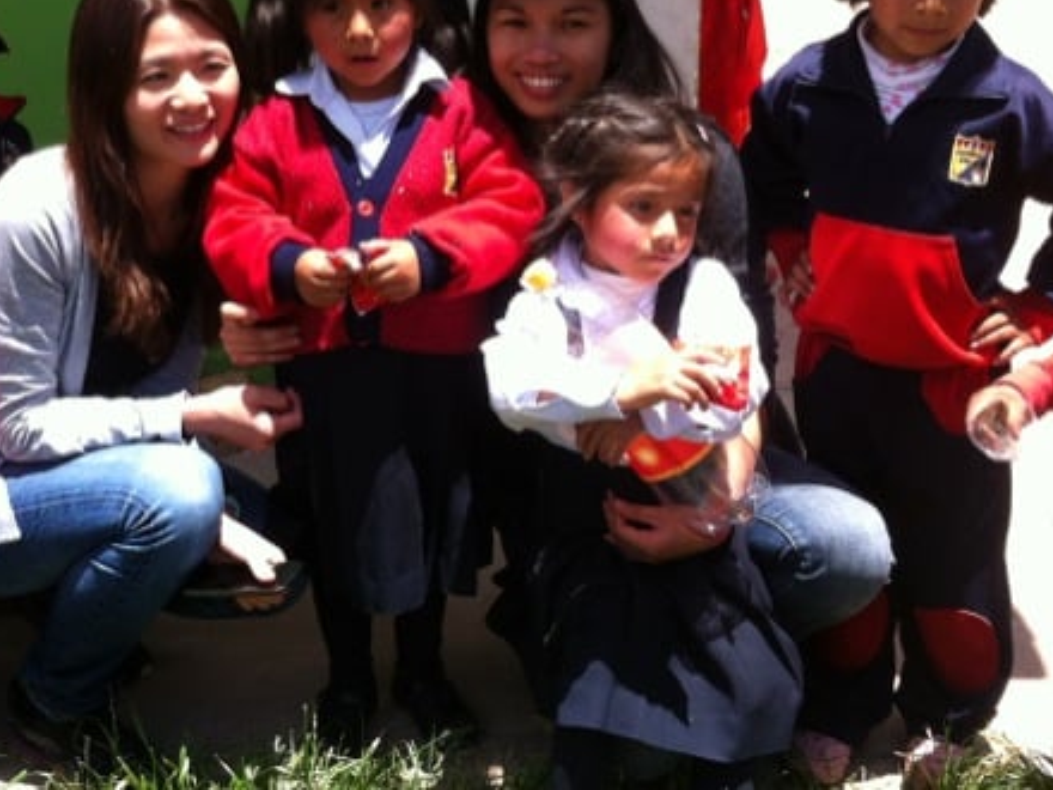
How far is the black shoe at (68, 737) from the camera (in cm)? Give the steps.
Opposite edges: (14, 720), (142, 744)
Actual span parallel to the image plane ≈ 21.0 cm
Span in the image = √((142 − 14)² + (744 − 720)²) = 130 px
Focal length ≈ 1890 px
Depth = focal length × actual span ÷ span in the image = 1890 × 21.0 ÷ 130 = 305.3 cm
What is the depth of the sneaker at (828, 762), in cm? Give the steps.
Opposite edges: (793, 757), (855, 757)
Actual span parallel to the image plane ≈ 9.6 cm
Span in the image = 855 − 793 = 62 px
Depth = focal length × actual span ÷ span in the image = 1890 × 9.6 ÷ 62 = 292.6 cm
